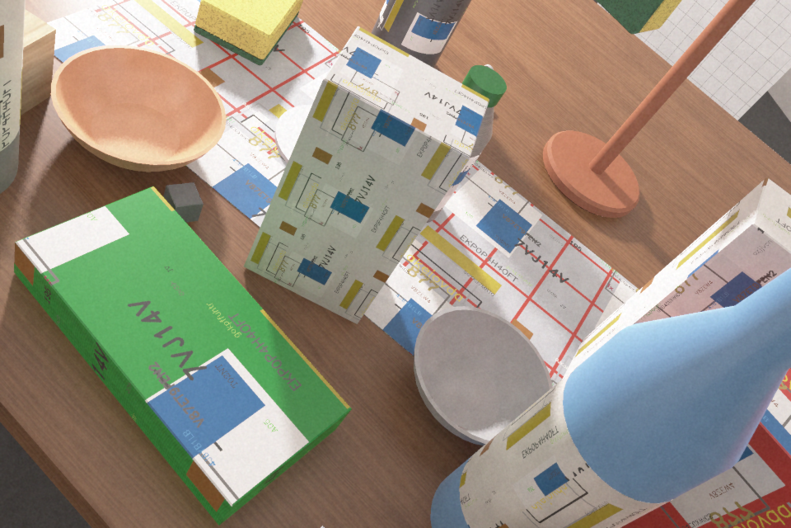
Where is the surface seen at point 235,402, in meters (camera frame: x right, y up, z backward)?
(-0.091, -0.078, -0.422)

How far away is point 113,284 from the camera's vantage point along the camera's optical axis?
435 millimetres

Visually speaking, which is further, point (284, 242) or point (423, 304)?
point (423, 304)

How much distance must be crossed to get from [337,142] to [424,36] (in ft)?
1.03

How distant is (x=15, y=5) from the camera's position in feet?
1.25

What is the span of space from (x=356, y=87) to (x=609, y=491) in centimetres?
24.0

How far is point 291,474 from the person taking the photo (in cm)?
44.4

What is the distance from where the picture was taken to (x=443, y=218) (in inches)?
24.85

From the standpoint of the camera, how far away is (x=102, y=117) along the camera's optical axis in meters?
0.54

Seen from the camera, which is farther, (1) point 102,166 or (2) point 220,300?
(1) point 102,166

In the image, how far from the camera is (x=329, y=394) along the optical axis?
449mm

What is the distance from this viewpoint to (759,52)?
235.0 cm

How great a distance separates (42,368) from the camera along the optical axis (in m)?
0.42

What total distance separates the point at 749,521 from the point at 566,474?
0.403 ft

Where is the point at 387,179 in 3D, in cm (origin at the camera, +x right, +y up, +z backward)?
(-0.5, 4.9, -42.9)

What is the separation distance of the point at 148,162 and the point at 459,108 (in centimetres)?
21.2

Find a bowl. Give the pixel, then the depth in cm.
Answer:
[138,107], 56.1 cm

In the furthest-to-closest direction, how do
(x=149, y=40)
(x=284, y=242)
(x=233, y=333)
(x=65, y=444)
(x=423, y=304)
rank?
1. (x=149, y=40)
2. (x=423, y=304)
3. (x=284, y=242)
4. (x=233, y=333)
5. (x=65, y=444)
